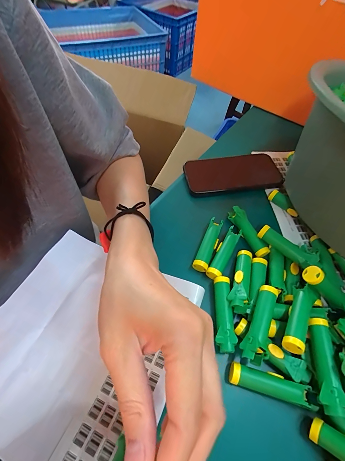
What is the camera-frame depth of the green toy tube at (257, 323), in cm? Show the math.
Edge pixels: (274, 287), (248, 359)
Real size parallel to the image plane ≈ 8.1 cm
Apparent size = √((274 - 248)² + (359 - 287)²) = 77 px
Focal length ≈ 230 px
Depth = focal length · real size / apparent size = 230 · 8.1 / 77 = 24.2 cm
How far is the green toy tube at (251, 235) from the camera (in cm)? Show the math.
Edge pixels: (232, 208), (266, 255)
Real size parallel to the image plane ≈ 8.2 cm
Apparent size = √((266 - 232)² + (255 - 208)²) = 58 px
Depth = focal length · real size / apparent size = 230 · 8.2 / 58 = 32.5 cm
